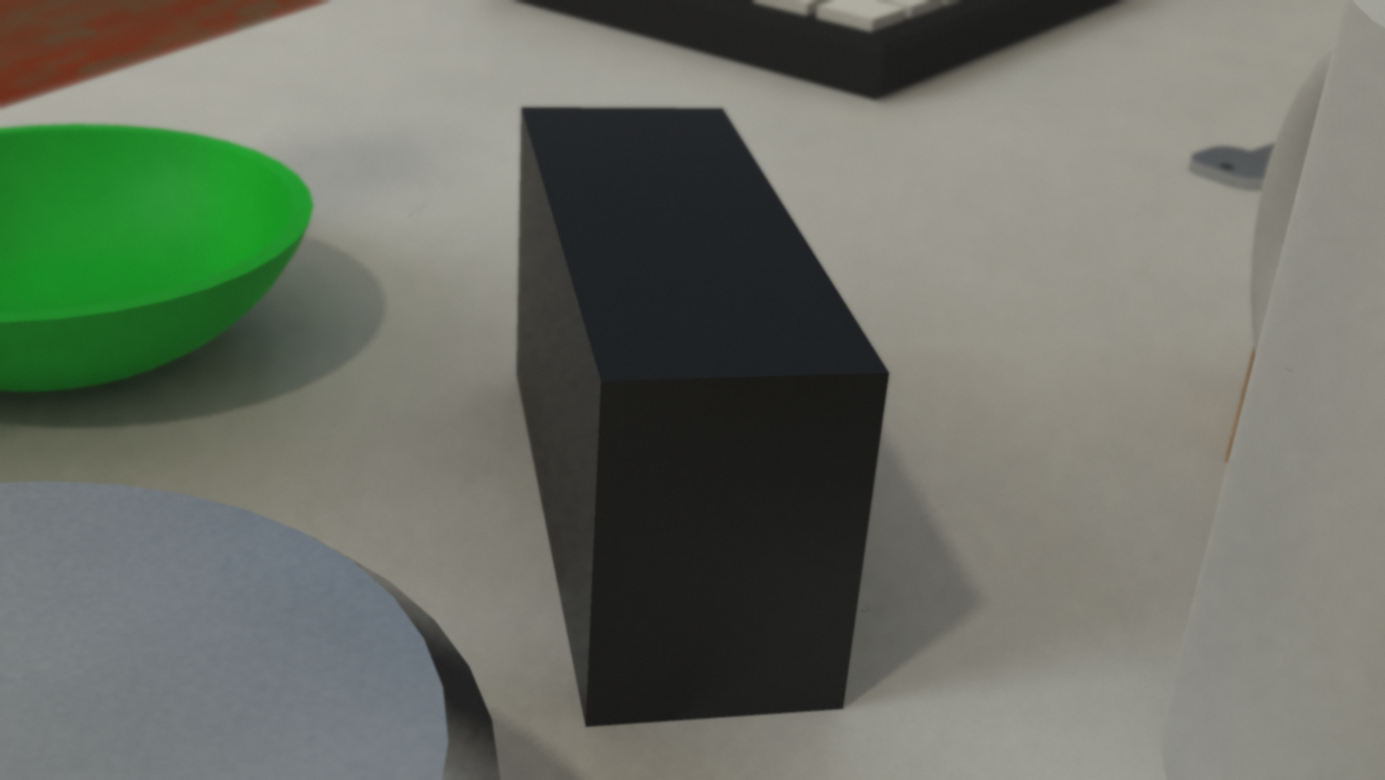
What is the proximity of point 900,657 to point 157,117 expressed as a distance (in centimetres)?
22.6

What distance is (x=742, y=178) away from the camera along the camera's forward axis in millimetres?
214

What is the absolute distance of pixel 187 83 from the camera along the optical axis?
370mm

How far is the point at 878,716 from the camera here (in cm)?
18.5

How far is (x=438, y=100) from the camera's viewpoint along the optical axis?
371 mm

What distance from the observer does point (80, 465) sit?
0.222 m

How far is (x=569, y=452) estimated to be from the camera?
0.616 feet

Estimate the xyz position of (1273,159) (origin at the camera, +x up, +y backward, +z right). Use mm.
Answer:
(30, -213, 76)

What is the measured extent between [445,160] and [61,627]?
214 mm

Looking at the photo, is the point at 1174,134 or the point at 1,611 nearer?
the point at 1,611

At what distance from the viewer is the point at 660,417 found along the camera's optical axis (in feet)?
0.536

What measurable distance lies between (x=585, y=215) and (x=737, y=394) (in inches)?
1.76

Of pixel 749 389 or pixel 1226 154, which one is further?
pixel 1226 154

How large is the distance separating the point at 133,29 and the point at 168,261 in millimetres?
2875

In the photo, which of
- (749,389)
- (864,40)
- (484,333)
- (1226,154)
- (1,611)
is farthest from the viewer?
(864,40)

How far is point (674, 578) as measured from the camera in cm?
17.3

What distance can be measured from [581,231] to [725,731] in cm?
6.1

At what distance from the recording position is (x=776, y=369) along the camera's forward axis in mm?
165

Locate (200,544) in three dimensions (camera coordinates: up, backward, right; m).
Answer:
(-0.014, -0.145, -0.044)

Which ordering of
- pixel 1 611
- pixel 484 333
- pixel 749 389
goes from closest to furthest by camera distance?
pixel 1 611 < pixel 749 389 < pixel 484 333

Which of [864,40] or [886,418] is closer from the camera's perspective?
[886,418]

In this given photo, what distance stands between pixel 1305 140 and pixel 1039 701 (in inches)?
3.14

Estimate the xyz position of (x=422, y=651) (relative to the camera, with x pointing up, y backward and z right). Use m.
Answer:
(-0.022, -0.134, -0.022)
